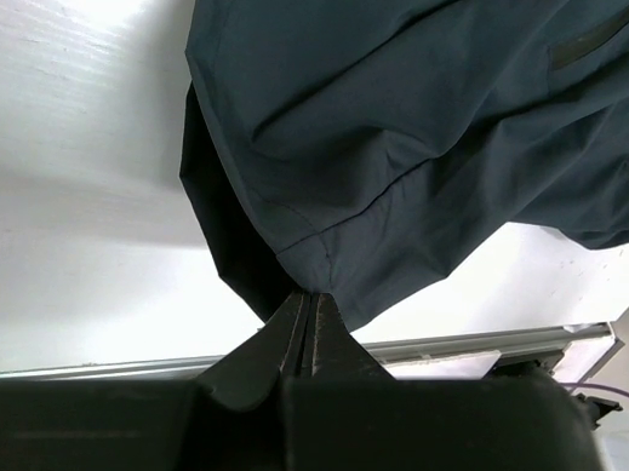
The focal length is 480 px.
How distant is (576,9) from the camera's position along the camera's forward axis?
0.923ft

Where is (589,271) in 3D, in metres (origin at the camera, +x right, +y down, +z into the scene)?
(0.339, 0.045, 0.570)

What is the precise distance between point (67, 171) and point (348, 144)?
0.135 meters

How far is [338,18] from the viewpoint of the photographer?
0.218 meters

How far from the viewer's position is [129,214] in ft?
0.752

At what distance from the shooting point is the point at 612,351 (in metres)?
0.836

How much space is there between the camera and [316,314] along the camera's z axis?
119mm

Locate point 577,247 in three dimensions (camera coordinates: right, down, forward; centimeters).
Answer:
(28.7, 1.3, 50.7)

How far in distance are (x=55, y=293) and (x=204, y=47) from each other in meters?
0.140

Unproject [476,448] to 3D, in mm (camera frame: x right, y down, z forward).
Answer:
(11, 14, 31)

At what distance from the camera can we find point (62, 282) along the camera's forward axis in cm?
23.5

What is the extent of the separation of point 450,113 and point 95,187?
0.619ft

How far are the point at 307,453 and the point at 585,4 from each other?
33.8cm

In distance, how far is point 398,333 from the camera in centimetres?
42.9

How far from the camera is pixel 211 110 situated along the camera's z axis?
0.661 feet

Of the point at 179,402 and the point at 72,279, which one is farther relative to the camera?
the point at 72,279

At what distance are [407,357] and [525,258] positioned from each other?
0.499 feet

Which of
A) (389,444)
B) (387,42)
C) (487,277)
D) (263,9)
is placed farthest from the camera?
(487,277)

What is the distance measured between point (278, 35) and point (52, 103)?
9.6cm

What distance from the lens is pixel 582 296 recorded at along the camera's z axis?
612mm

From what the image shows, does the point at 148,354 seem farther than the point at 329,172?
Yes

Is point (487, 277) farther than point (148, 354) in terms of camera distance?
Yes

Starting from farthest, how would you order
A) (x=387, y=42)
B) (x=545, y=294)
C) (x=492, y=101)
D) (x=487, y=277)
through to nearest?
(x=545, y=294) → (x=487, y=277) → (x=492, y=101) → (x=387, y=42)
